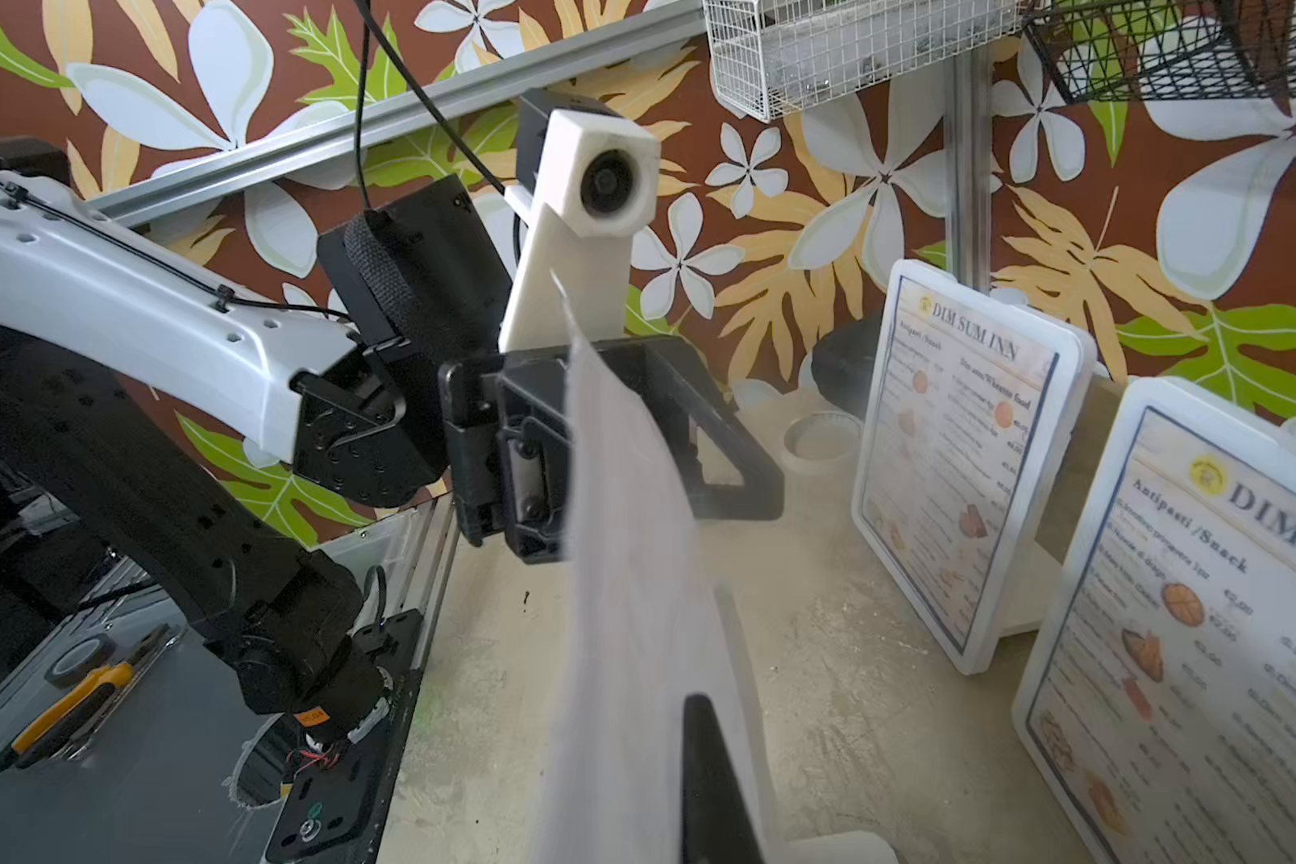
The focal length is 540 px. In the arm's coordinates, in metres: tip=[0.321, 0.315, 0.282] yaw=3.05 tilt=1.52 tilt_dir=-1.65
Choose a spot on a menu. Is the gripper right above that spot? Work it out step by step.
Menu: at (1241, 709)
Where the gripper would land: below the image
Gap right in the image ≈ 0.172 m
Gap up in the image ≈ 0.065 m
Image right, in the arm's axes = (cos(yaw), sin(yaw)) = (cos(3.05), sin(3.05)) = (-0.996, 0.091)
Image up, in the arm's axes = (-sin(yaw), cos(yaw)) = (-0.091, -0.996)
Move = gap right × image right + gap up × image up = 0.172 × (-0.996, 0.091) + 0.065 × (-0.091, -0.996) = (-0.177, -0.049) m
New position = tip + move = (0.321, 0.315) + (-0.177, -0.049) = (0.144, 0.266) m
Distance to move = √((-0.177)² + (-0.049)²) = 0.184 m
Lined up (within 0.02 m)? 0.184 ≥ 0.02, so no
